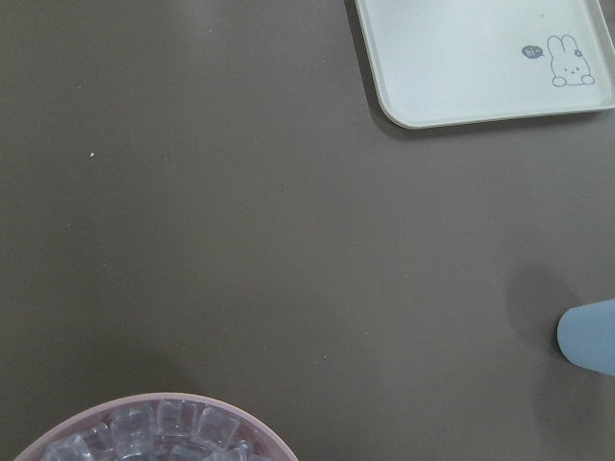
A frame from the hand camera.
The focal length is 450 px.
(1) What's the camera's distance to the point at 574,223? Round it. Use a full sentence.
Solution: From the lens, the point at 574,223 is about 47 centimetres away.
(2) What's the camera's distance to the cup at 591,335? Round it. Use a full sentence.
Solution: From the lens, the cup at 591,335 is about 40 centimetres away.
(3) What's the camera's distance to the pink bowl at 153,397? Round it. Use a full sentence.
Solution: From the lens, the pink bowl at 153,397 is about 28 centimetres away.
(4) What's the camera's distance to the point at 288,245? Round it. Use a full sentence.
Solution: From the lens, the point at 288,245 is about 39 centimetres away.
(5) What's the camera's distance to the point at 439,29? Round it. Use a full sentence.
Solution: From the lens, the point at 439,29 is about 47 centimetres away.
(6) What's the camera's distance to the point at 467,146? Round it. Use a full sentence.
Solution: From the lens, the point at 467,146 is about 45 centimetres away.
